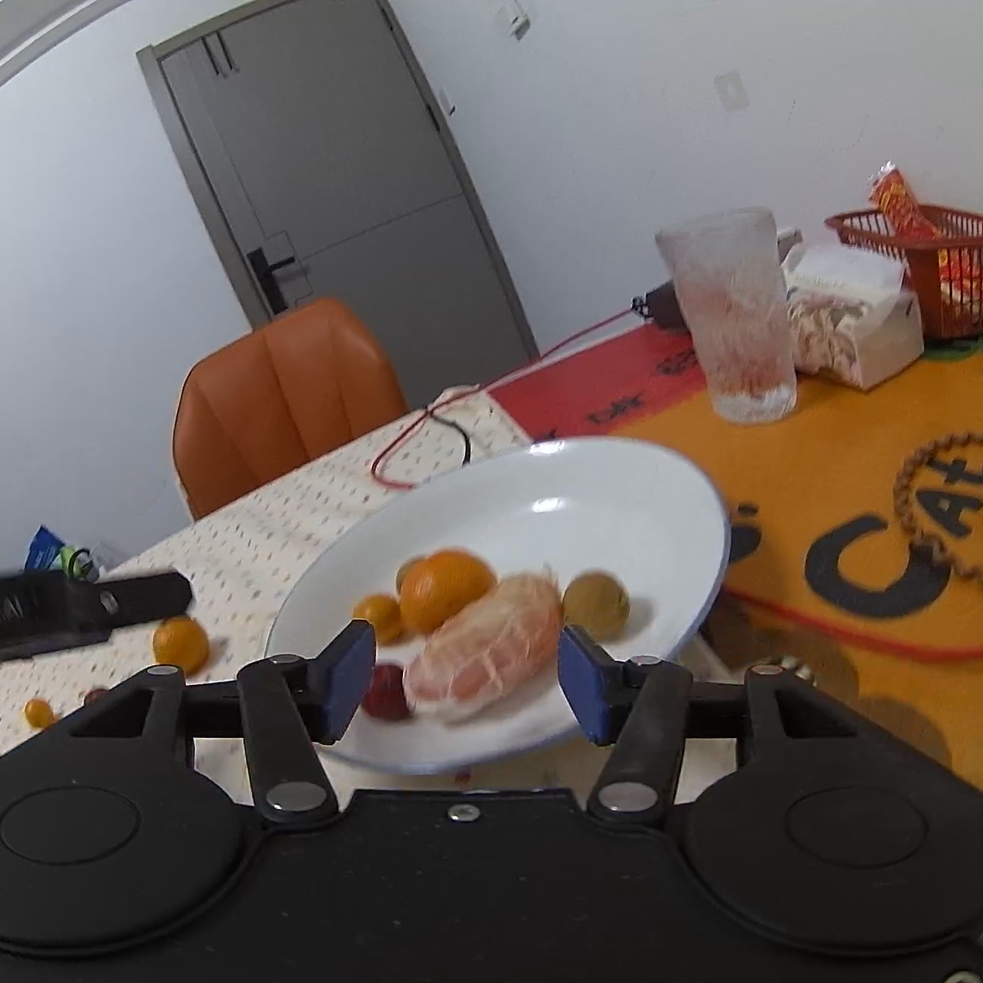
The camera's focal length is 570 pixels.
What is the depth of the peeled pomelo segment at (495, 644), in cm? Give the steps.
Real span ≈ 7.3 cm
Endpoints: (410, 708), (561, 596)
Apparent span = sqrt((561 - 410)^2 + (708 - 596)^2) = 188 px
Depth = focal length * real span / apparent span = 570 * 7.3 / 188 = 22.1 cm
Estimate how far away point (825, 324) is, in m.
0.307
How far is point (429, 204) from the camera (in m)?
1.783
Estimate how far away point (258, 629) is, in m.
0.339
